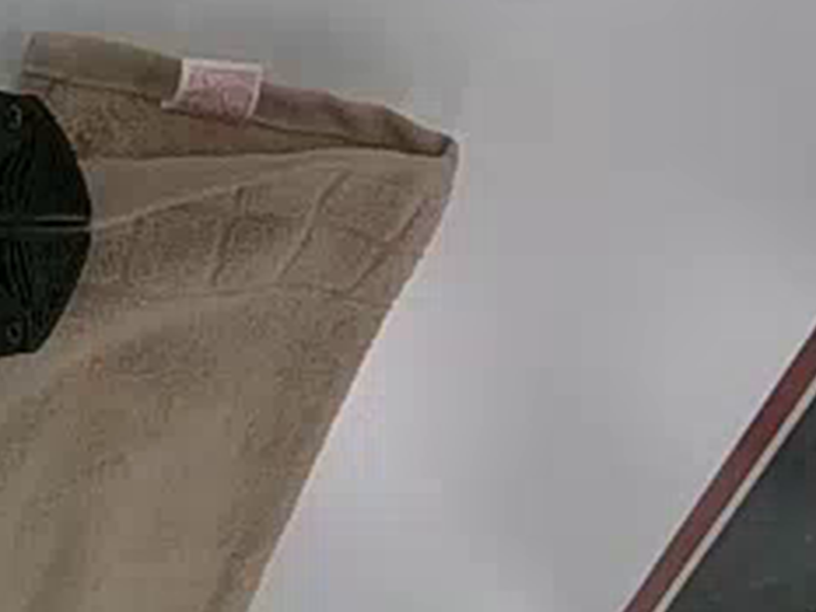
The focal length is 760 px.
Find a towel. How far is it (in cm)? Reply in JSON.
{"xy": [99, 463], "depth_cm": 29.1}
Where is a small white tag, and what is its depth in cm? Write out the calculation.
Position in the image: (215, 96)
Endpoints: (180, 81), (256, 94)
Apparent size = sqrt((256 - 180)^2 + (94 - 81)^2) = 77 px
True size: about 2.5 cm
Depth = focal length * true size / apparent size = 760 * 2.5 / 77 = 24.7 cm
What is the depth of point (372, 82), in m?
0.27
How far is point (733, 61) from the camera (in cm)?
35.2
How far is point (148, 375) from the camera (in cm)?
28.4
